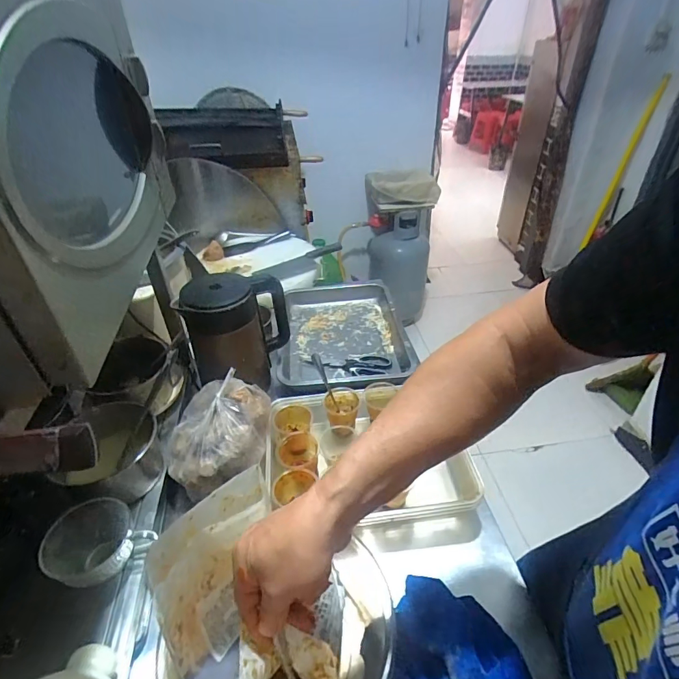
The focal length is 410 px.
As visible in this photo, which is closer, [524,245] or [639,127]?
[639,127]

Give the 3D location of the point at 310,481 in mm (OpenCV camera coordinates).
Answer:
(-43, 211, 614)

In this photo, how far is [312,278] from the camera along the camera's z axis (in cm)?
115.9

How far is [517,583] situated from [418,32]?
1612 millimetres

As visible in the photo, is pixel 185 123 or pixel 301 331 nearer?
pixel 301 331

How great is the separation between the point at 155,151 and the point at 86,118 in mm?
100

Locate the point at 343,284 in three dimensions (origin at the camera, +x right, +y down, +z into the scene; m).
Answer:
(0.011, -0.149, 1.127)

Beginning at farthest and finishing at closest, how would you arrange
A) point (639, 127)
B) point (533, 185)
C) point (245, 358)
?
point (533, 185), point (639, 127), point (245, 358)

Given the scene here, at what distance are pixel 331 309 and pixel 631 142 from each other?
1818 mm

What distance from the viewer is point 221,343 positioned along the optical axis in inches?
31.52

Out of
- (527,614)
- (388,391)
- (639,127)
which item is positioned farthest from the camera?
(639,127)

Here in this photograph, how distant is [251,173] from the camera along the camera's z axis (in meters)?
1.27

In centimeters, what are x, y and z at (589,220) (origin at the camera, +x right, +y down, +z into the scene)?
(125.5, -59.6, 207.4)

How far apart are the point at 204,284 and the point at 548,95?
2.41 metres

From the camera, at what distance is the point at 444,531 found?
0.64 meters

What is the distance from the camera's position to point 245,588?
1.139 feet

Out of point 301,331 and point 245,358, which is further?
point 301,331

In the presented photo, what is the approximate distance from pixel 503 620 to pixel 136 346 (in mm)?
731

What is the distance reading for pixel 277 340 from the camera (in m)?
0.88

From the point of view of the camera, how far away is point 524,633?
51.5 cm

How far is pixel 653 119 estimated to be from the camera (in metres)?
1.90

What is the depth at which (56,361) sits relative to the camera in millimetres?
303

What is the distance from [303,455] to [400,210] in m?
1.40
